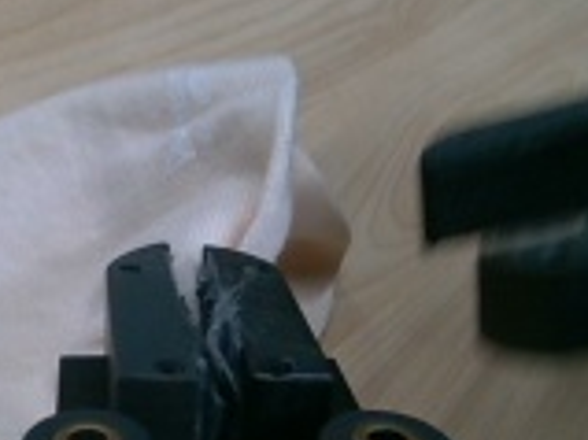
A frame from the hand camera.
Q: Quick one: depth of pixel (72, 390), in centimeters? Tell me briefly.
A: From the lens, pixel (72, 390) is about 8.7 centimeters away.
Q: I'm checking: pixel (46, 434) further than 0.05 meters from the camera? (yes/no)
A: yes
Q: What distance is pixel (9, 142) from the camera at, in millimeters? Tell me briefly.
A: The distance between the lens and pixel (9, 142) is 180 millimeters.
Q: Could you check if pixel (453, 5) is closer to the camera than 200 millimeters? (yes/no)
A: no
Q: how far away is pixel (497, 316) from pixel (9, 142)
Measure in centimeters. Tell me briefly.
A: From pixel (9, 142) to pixel (497, 316) it is 11.1 centimeters.
